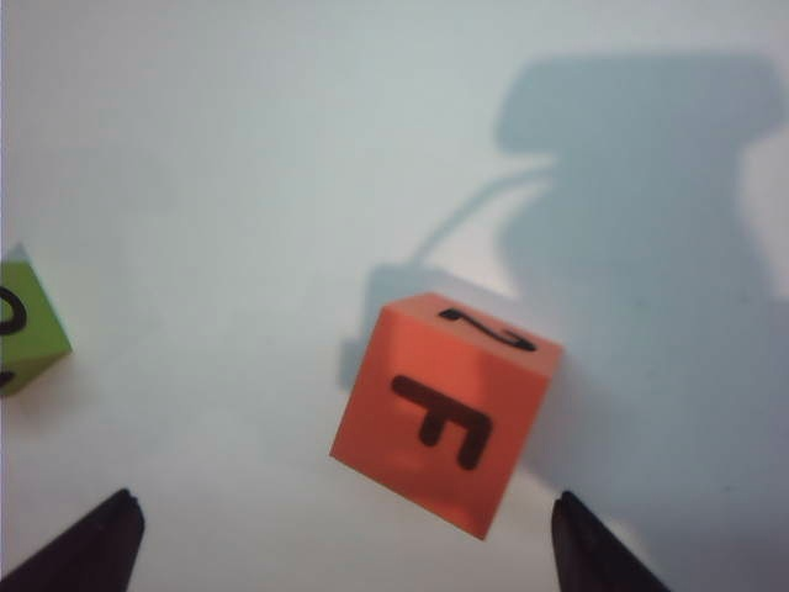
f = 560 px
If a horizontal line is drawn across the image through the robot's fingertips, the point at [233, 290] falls above it.
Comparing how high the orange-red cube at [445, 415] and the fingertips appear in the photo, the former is higher.
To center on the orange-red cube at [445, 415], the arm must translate right.
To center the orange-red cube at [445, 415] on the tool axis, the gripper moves 1 inch right and 1 inch down.
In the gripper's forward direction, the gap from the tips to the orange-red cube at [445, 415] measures 2 inches.
